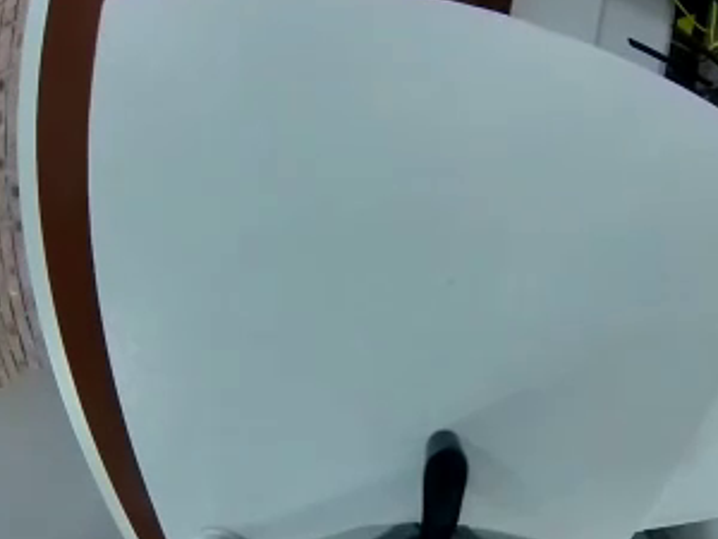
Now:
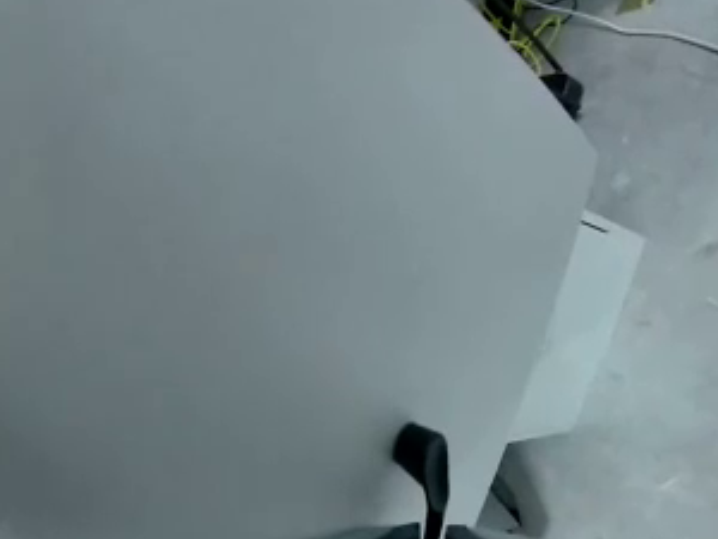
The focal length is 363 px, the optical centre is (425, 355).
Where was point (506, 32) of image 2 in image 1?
[702, 31]
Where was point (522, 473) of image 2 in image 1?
out of view
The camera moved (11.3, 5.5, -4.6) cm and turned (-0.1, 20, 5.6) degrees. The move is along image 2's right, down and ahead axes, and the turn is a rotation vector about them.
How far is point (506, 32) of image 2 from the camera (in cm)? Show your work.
Same point in image 1: (702, 31)
Lens distortion: too large to triangulate
Depth ~ 68.7 cm
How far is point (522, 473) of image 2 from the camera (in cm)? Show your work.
Same point in image 1: out of view, so can't triangulate
Depth ~ 72.1 cm
